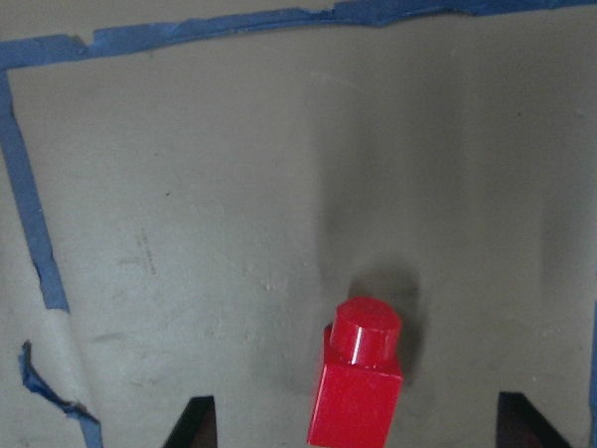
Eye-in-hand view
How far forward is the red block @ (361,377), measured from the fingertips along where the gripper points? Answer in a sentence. The fingertips would come level with the red block @ (361,377) after a forward move of 16 millimetres.
